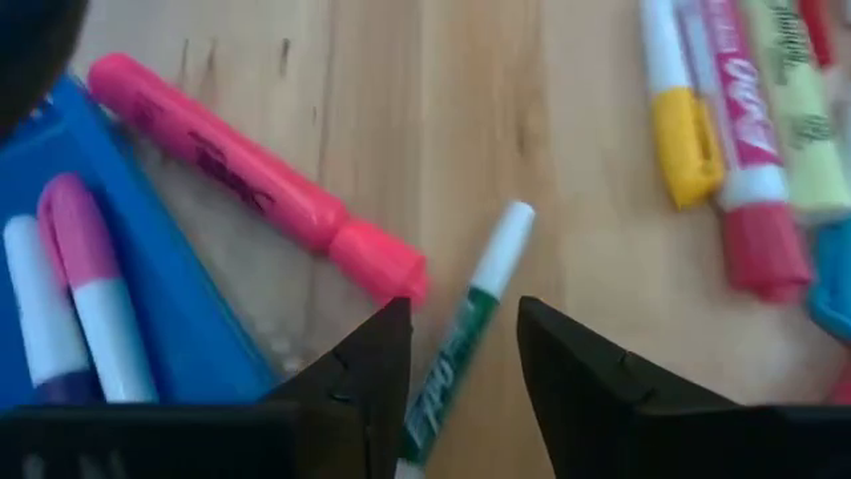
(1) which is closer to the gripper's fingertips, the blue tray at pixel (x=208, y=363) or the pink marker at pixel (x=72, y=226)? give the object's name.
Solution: the blue tray
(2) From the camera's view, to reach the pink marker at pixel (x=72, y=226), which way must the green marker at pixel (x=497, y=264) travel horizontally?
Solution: left
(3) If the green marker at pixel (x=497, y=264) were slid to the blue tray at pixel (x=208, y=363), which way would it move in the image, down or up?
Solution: down
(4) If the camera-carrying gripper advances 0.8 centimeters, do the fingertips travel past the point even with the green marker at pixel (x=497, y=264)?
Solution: no
